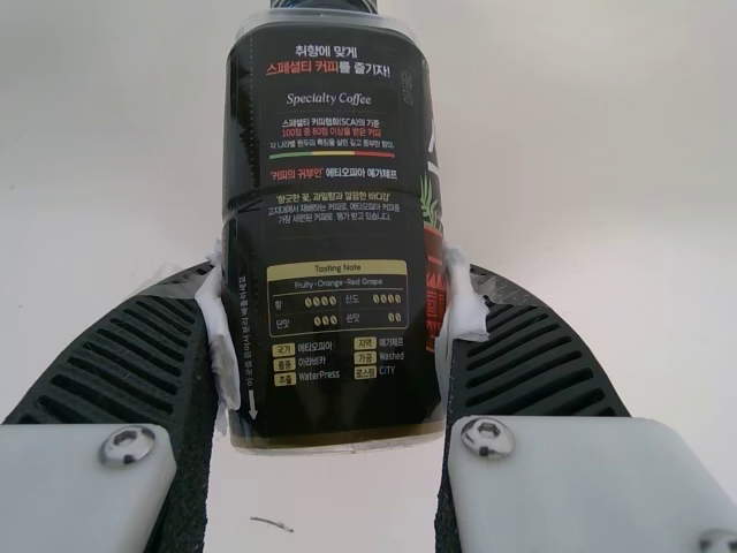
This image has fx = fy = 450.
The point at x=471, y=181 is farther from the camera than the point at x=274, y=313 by 140 mm.
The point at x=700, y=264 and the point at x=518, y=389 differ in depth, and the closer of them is the point at x=518, y=389.
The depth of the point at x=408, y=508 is 223 mm.
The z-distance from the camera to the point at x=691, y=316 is 217 mm.
